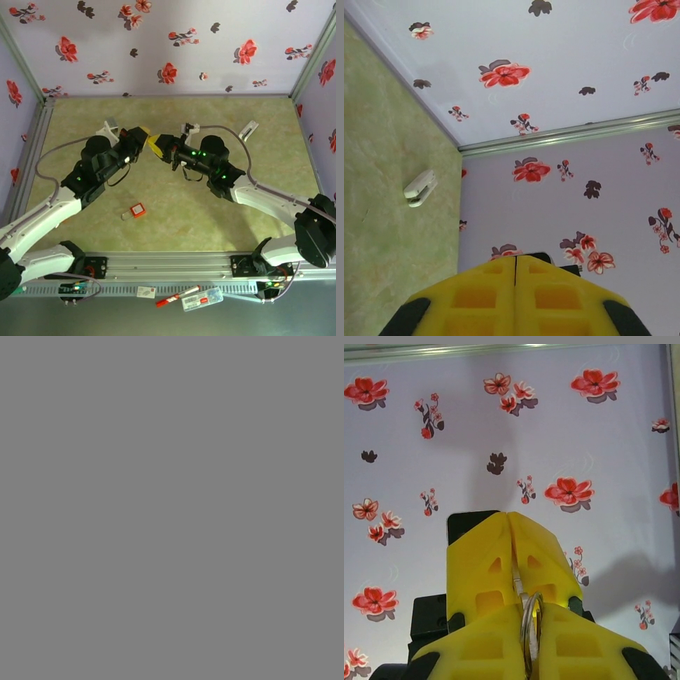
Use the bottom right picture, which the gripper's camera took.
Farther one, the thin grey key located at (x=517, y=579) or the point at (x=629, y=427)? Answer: The point at (x=629, y=427)
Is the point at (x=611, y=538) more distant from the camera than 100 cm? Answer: No
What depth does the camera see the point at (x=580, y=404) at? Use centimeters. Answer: 66.2 cm
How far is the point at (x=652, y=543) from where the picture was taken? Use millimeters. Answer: 636 mm
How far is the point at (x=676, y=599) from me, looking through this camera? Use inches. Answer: 24.6 in
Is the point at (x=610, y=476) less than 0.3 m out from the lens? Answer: No
